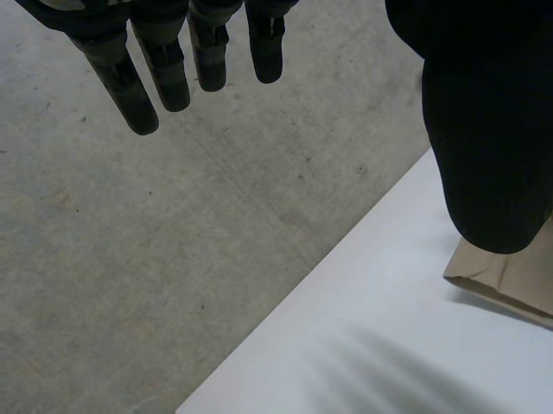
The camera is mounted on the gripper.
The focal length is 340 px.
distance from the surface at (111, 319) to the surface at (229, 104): 17.6 in
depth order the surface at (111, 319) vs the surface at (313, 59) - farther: The surface at (313, 59)
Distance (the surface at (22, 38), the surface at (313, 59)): 20.8 in
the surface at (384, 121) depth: 29.1 in
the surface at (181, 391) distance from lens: 23.8 in
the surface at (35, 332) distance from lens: 21.8 in
